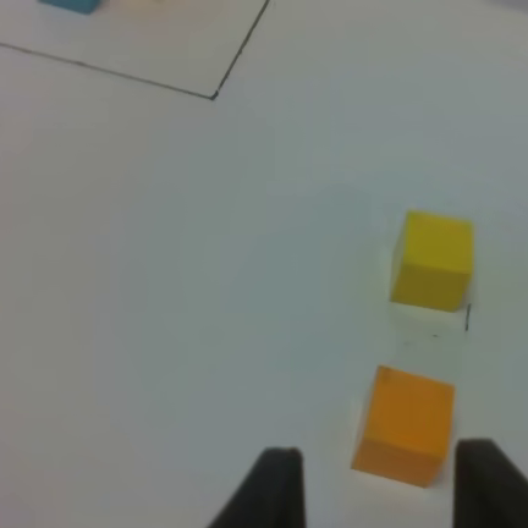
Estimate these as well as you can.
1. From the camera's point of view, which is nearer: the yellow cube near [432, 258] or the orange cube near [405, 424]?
The closer one is the orange cube.
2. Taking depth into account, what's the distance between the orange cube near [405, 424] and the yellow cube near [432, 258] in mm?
approx 106 mm
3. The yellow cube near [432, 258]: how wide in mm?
Something like 45 mm.
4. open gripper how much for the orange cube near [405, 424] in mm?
Around 41 mm across.
